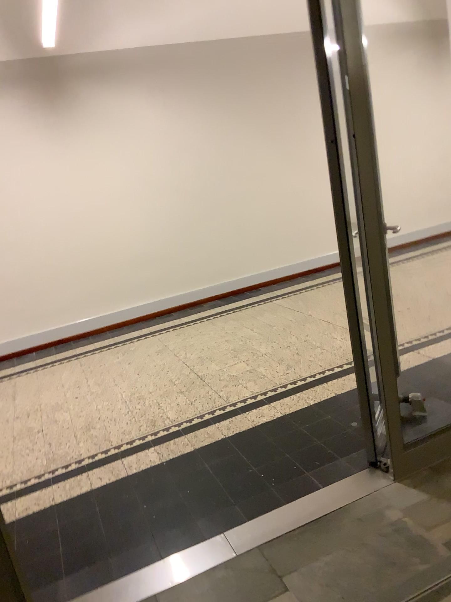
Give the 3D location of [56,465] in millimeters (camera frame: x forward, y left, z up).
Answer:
(3064, 1031, -1049)

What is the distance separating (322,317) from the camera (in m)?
4.77

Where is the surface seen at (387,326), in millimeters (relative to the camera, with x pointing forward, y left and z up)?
(2252, -736, -146)

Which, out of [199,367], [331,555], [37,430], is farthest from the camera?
[199,367]

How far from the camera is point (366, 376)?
245cm

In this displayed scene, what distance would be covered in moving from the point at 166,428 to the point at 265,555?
1.35 metres

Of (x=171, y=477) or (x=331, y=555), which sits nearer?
(x=331, y=555)

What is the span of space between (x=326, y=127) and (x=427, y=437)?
161cm

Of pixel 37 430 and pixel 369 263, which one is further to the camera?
pixel 37 430

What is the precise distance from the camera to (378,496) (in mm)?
2215

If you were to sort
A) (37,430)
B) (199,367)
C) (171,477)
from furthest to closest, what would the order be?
(199,367) → (37,430) → (171,477)

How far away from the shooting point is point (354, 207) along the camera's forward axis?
6.76 feet

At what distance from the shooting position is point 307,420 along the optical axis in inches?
117

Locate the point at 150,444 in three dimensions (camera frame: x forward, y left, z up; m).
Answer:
(3.08, 0.46, -0.92)

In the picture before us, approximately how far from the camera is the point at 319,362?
3803mm

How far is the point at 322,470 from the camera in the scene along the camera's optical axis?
248 centimetres

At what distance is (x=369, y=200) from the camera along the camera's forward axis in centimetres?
204

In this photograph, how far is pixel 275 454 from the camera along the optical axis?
2699 millimetres

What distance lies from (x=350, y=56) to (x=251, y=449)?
2010 millimetres

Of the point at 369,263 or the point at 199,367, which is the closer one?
the point at 369,263

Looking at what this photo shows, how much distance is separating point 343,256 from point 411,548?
1.19 meters

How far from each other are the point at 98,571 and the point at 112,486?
24.4 inches

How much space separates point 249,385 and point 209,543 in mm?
1554
